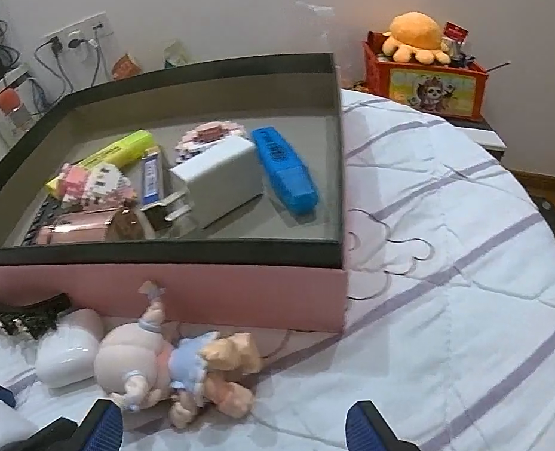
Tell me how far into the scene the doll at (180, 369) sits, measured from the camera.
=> ~142 mm
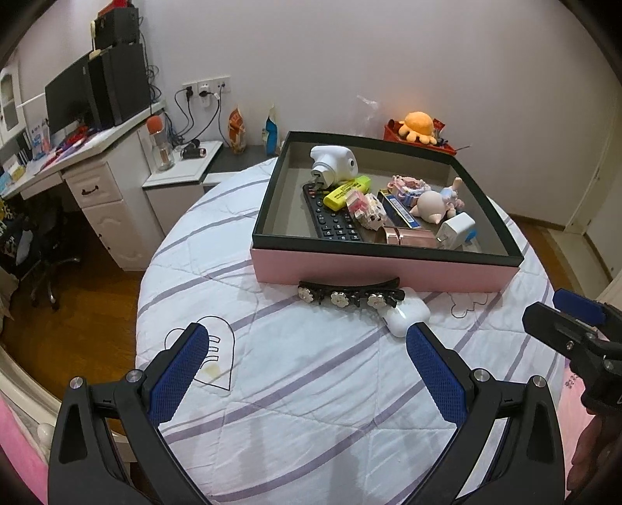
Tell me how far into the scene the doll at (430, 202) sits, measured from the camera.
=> ~264 mm
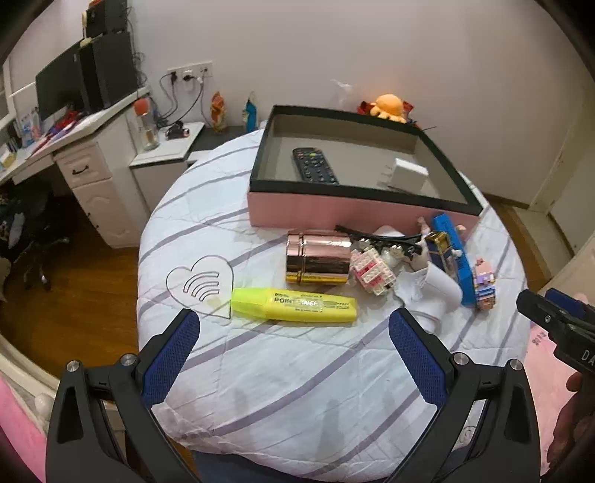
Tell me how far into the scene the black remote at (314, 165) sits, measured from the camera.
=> ~291 mm
